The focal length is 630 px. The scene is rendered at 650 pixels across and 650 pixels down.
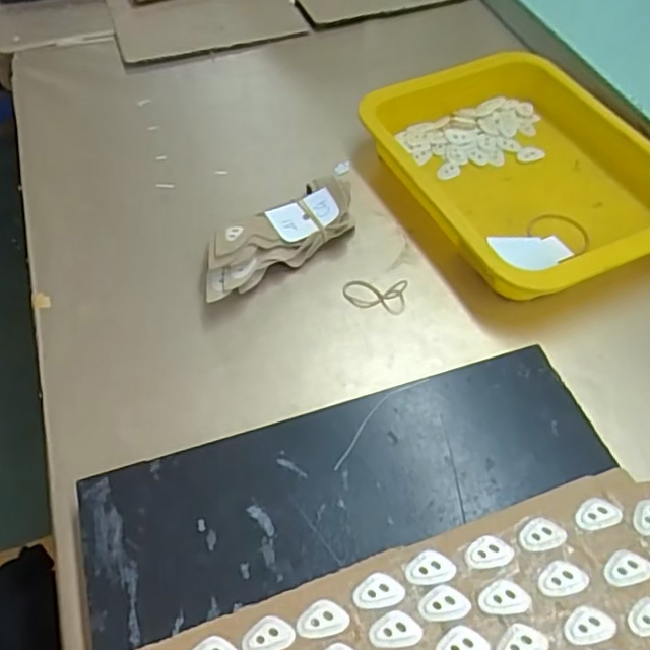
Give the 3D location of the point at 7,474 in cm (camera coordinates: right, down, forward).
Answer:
(-62.4, 29.4, 124.1)

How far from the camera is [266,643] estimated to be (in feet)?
1.02

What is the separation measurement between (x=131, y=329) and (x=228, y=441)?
0.14 meters

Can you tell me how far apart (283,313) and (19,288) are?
111.4 cm

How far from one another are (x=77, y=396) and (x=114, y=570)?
0.475ft

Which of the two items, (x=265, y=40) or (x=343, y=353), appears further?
(x=265, y=40)

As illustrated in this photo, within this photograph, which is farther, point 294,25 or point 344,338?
point 294,25

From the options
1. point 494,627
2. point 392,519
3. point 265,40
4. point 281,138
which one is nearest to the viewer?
point 494,627

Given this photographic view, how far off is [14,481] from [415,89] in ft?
3.61

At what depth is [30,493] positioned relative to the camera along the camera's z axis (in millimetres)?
1254

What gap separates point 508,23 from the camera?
0.74m

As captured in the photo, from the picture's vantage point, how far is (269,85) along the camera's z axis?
0.65 m

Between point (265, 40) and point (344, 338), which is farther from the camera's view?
point (265, 40)

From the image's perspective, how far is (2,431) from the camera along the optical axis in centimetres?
122.0

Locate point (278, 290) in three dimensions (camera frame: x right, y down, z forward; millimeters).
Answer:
(-35, -26, 482)

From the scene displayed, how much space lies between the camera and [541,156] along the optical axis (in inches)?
22.07

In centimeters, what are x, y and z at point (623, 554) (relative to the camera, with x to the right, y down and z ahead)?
(15.8, 12.1, 33.4)

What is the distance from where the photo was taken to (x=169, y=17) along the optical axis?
2.423 ft

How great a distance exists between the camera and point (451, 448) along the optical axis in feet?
1.24

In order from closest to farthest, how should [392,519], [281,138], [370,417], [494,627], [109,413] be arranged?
1. [494,627]
2. [392,519]
3. [370,417]
4. [109,413]
5. [281,138]

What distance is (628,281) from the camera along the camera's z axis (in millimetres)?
485

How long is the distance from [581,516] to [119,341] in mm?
329

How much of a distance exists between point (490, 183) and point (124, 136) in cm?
34.2
